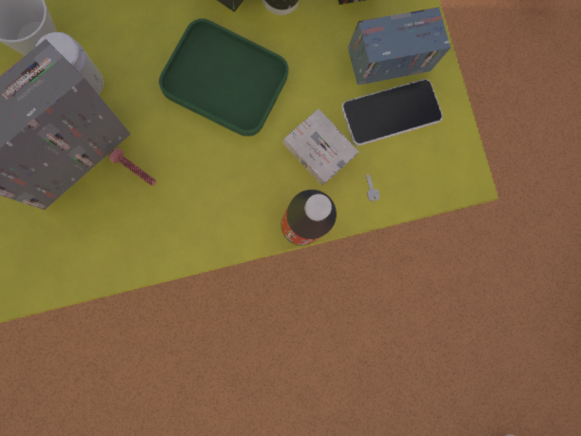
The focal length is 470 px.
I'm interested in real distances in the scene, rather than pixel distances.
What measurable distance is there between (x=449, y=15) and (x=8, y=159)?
5.234 feet

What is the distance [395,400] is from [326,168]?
1.050m

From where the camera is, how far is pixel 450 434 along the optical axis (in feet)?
4.902

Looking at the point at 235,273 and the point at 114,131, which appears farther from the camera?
the point at 235,273

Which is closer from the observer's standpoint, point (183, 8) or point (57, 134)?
point (57, 134)

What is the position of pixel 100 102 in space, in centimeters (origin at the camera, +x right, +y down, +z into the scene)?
(-24.0, -14.6, 59.4)

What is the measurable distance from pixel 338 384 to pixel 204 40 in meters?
1.128

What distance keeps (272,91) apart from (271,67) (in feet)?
0.132

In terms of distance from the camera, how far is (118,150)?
0.710 metres

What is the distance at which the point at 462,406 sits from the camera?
4.951 ft

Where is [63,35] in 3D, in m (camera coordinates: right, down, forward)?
(-0.306, -0.246, 0.634)

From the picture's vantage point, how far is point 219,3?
775 millimetres

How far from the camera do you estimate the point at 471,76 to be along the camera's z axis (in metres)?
1.660

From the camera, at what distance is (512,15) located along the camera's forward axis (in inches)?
67.12

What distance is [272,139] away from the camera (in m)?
0.753

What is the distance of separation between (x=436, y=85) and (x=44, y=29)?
61.2 cm

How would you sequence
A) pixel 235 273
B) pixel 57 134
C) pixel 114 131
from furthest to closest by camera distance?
pixel 235 273 > pixel 114 131 > pixel 57 134

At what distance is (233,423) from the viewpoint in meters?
1.443

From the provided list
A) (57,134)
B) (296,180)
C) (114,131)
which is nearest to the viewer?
(57,134)

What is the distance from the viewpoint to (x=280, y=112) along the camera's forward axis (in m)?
0.760

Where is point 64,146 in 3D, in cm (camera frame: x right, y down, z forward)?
(-29.3, -9.2, 61.0)

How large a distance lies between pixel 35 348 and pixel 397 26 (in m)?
1.359
